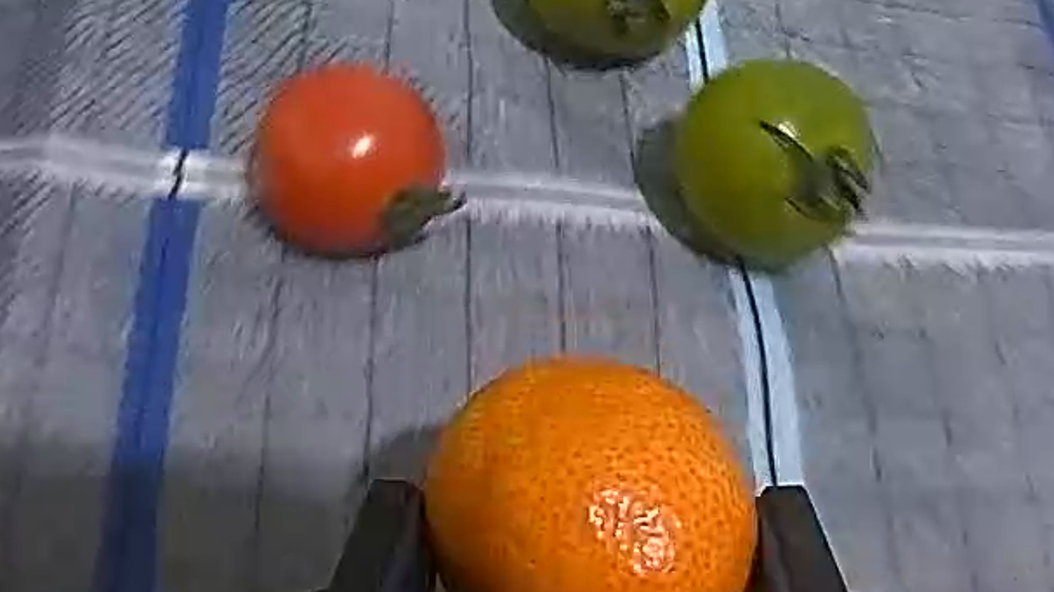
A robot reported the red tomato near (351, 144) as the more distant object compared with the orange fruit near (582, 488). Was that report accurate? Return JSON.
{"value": "yes"}
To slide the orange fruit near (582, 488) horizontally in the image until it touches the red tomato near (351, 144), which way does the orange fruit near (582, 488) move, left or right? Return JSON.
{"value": "left"}
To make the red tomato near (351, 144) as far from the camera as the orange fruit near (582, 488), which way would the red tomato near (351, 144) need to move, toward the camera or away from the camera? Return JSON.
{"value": "toward the camera"}
